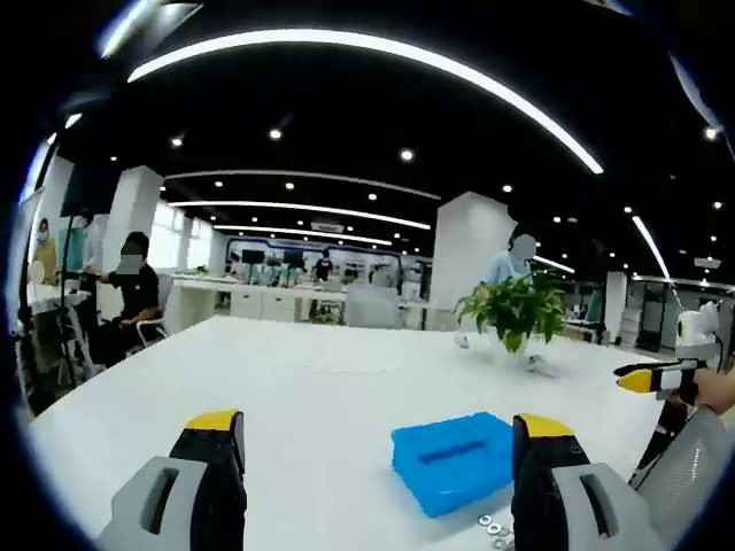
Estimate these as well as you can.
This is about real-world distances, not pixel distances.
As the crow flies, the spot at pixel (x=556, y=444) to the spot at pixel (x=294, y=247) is 5292 mm.
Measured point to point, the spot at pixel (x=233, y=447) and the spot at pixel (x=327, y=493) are 200 mm apart.
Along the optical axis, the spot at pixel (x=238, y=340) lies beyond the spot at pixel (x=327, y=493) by 504 mm.
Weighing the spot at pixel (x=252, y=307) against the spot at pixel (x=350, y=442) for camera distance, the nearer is the spot at pixel (x=350, y=442).
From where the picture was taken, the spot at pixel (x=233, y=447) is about 63 mm away.
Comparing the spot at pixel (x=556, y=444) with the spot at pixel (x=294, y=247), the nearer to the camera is the spot at pixel (x=556, y=444).
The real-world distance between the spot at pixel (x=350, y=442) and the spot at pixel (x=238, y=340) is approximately 601 mm.
